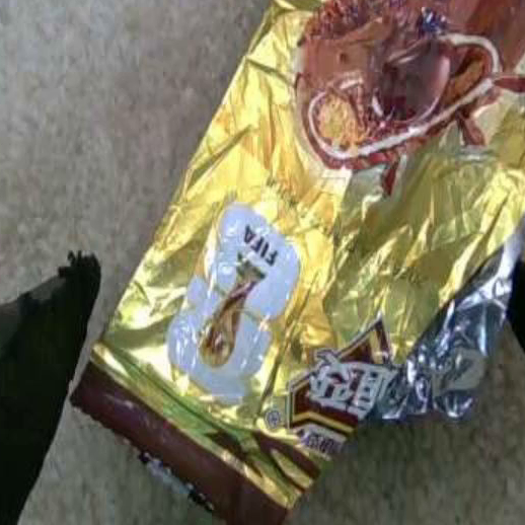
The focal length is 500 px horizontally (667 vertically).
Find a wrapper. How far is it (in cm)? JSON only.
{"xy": [316, 291], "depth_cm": 10.7}
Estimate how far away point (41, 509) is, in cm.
12.3
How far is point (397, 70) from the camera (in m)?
0.12
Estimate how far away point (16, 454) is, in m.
0.09
